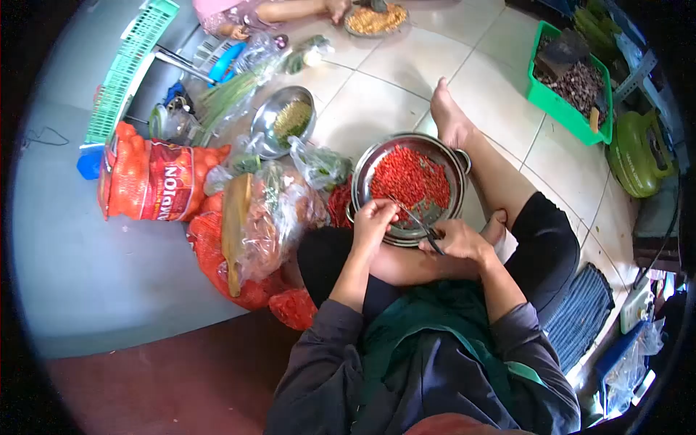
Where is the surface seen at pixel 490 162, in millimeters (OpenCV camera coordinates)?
(291, -133, 401)

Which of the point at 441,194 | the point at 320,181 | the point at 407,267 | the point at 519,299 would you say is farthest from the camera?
the point at 320,181

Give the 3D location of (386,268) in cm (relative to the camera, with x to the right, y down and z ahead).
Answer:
(6.7, 9.3, 45.9)

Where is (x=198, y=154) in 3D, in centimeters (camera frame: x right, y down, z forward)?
(-55.1, -24.4, 61.6)

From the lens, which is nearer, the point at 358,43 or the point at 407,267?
the point at 407,267

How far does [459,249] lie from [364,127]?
43.0cm

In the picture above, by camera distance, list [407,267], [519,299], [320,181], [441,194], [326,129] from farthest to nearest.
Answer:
[326,129] > [320,181] > [441,194] > [407,267] > [519,299]

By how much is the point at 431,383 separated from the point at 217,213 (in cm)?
67.9

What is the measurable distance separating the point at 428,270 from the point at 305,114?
59.1 cm

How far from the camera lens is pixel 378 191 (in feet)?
1.838

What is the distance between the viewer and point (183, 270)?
521 millimetres

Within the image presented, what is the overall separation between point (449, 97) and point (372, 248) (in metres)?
0.415

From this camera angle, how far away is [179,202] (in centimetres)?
56.8

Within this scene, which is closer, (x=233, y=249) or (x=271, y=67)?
(x=233, y=249)

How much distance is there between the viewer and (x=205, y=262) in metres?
0.554

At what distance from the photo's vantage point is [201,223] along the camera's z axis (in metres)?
0.564

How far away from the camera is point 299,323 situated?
588 mm

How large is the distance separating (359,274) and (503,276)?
0.266 m

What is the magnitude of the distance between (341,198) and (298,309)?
13.40 inches

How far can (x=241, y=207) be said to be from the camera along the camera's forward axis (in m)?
0.526

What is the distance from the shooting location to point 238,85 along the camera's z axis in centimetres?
67.8

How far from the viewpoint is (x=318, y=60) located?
25.68 inches
